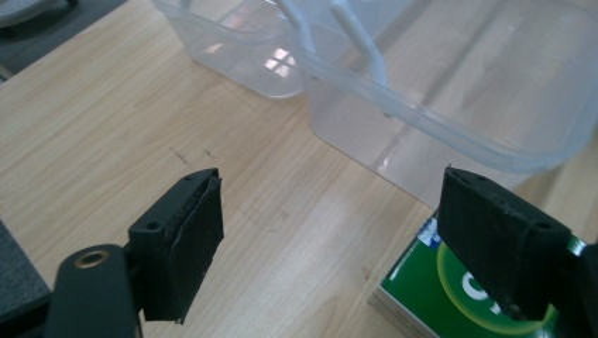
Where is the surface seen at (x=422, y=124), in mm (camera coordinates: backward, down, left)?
(-178, -26, -72)

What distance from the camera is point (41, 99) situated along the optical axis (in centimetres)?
34.5

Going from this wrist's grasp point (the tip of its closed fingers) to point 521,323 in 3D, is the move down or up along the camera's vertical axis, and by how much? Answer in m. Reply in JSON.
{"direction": "down", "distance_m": 0.063}

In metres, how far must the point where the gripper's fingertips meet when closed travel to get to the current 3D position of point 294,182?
0.16

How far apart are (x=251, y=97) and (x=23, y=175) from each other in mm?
235

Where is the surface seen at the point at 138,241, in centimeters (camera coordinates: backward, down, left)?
(-6.5, 1.6, 3.4)

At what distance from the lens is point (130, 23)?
0.40m

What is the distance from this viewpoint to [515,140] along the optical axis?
0.896ft

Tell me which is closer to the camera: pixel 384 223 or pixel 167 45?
pixel 384 223

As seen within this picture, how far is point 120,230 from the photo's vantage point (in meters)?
0.26

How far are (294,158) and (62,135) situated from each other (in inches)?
9.65

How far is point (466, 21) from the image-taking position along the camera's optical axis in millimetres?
350

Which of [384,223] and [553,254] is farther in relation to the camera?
[384,223]

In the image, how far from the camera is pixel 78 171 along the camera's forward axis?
29.3 cm

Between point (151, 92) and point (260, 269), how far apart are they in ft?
0.76

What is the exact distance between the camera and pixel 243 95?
1.066 feet

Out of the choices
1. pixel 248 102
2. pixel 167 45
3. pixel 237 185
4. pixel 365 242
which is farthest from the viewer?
pixel 167 45

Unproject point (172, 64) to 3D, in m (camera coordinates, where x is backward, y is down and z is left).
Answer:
(-0.356, -0.123, 0.148)

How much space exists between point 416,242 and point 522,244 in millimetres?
96

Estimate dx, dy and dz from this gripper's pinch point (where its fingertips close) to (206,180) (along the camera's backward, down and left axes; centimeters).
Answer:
(2.4, -0.4, 3.7)

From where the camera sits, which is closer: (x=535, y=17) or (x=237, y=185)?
(x=237, y=185)

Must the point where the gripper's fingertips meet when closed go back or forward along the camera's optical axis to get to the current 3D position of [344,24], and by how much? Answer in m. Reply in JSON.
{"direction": "forward", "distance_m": 0.065}

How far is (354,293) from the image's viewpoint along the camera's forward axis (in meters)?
0.22

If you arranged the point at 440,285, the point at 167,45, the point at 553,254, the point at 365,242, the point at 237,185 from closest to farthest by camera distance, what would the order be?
the point at 553,254 < the point at 440,285 < the point at 365,242 < the point at 237,185 < the point at 167,45

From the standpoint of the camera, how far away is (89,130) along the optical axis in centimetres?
31.7

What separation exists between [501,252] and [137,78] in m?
0.38

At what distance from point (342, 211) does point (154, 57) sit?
290 mm
